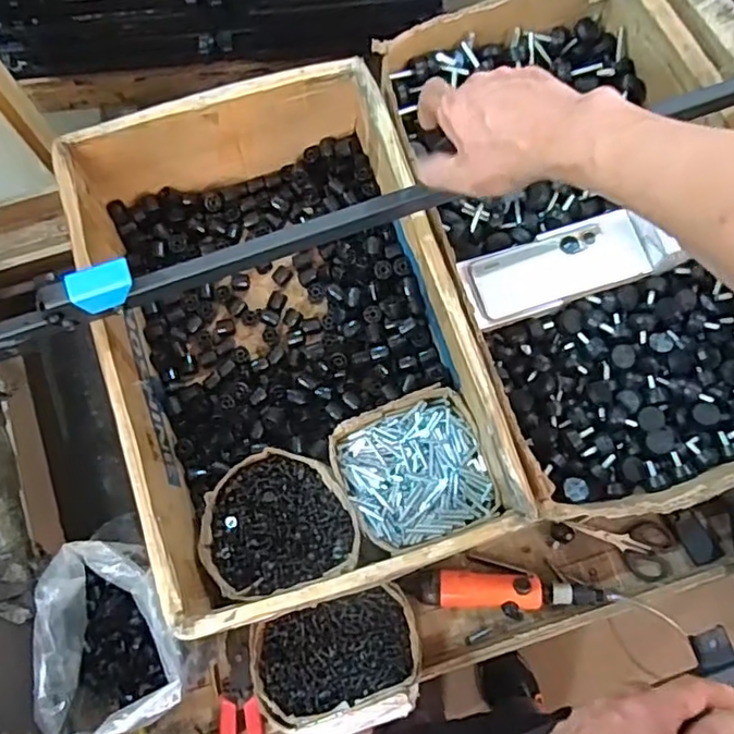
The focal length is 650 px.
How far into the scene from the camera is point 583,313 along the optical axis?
75.3 centimetres

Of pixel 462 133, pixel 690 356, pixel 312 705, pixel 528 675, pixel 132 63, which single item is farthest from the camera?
pixel 132 63

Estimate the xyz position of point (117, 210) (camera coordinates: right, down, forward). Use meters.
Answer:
(-0.300, -0.187, 0.784)

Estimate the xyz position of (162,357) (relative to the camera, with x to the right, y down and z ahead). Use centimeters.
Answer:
(-24.1, -1.0, 76.2)

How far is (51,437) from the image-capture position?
2.737ft

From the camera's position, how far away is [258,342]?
0.802 metres

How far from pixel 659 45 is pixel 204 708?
2.999 ft

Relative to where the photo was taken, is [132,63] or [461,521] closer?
[461,521]

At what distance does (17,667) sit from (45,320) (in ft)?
1.028

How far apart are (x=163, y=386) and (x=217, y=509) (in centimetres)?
16.8

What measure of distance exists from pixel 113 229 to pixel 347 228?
0.319 m

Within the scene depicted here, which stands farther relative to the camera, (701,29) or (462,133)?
(701,29)

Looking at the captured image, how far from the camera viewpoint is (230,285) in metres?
0.802

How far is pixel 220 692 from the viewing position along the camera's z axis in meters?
0.737

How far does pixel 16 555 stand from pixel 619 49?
2.839 ft

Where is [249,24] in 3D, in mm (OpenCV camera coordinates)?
(-256, -745, 1448)

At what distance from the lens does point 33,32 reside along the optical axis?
4.744 ft

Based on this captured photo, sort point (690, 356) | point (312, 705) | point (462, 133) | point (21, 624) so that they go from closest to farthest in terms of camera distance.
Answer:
point (462, 133) < point (21, 624) < point (312, 705) < point (690, 356)

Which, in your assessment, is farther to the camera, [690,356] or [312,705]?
[690,356]

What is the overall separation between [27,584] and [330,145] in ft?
1.937

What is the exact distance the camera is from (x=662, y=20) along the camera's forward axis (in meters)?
0.729

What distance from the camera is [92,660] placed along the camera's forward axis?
2.145 ft

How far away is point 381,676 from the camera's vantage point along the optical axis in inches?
26.59
